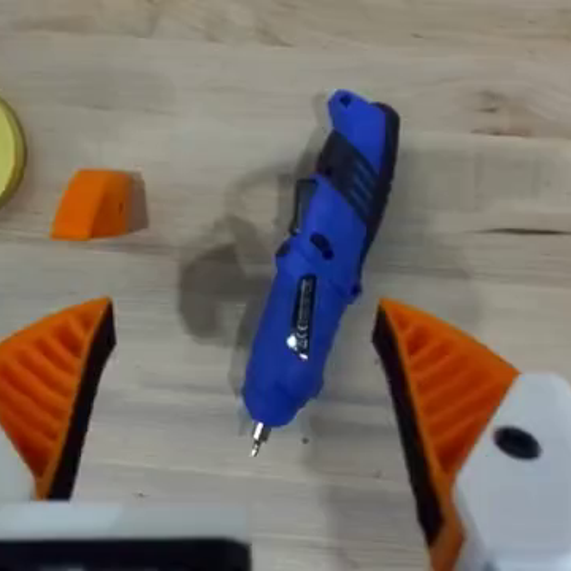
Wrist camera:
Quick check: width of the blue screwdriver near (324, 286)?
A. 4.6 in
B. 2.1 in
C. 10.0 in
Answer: B
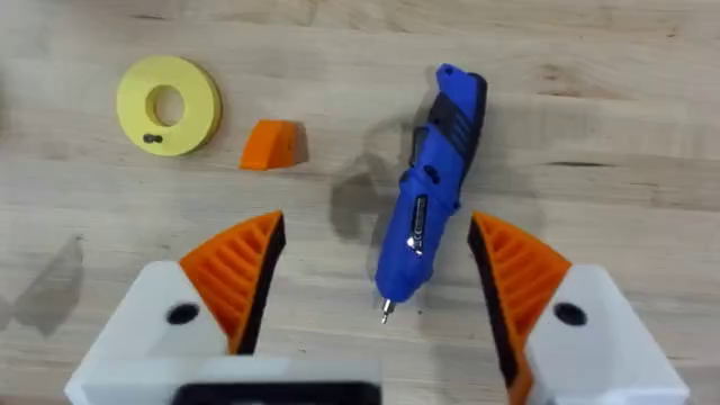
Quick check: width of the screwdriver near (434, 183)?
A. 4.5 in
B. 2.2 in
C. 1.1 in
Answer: B
